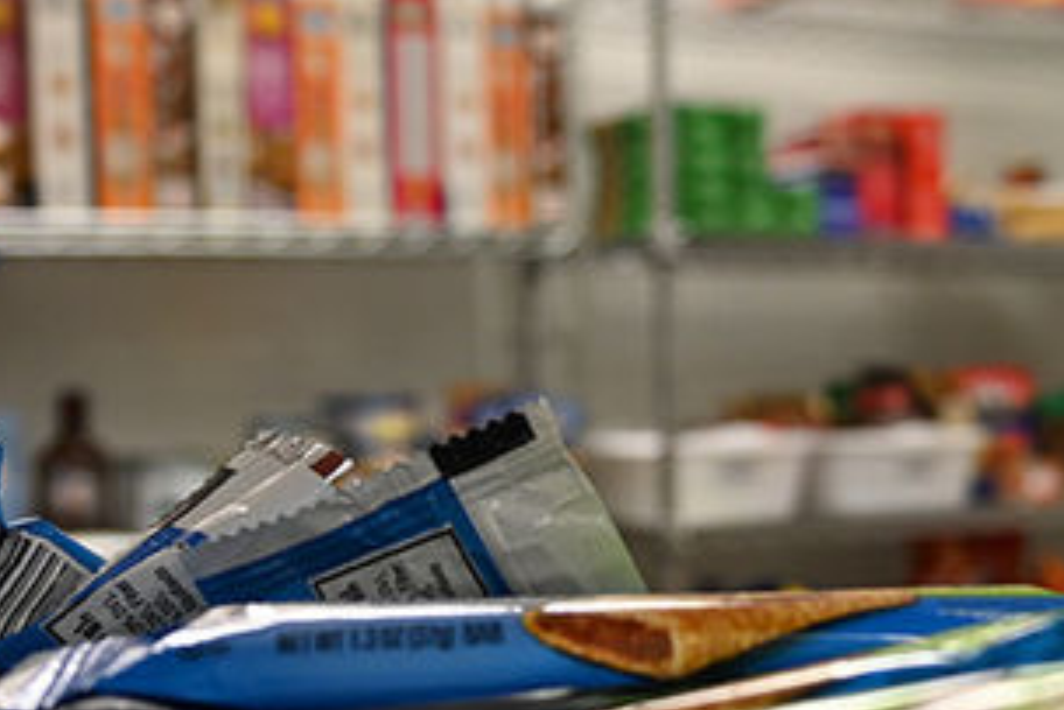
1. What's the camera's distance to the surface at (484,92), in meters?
3.13 meters
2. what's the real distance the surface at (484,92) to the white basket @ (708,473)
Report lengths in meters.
0.48 meters
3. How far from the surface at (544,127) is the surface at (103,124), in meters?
0.47 meters
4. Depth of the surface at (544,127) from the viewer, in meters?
3.17 meters
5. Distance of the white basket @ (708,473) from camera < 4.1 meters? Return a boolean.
true
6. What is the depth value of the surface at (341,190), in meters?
3.06 meters
